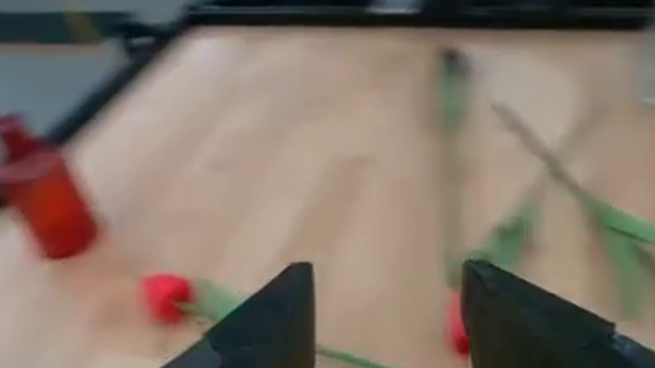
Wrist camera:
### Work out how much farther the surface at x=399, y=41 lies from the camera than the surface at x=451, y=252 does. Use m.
0.285

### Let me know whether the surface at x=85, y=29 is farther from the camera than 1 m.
Yes.

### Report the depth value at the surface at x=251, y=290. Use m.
0.448

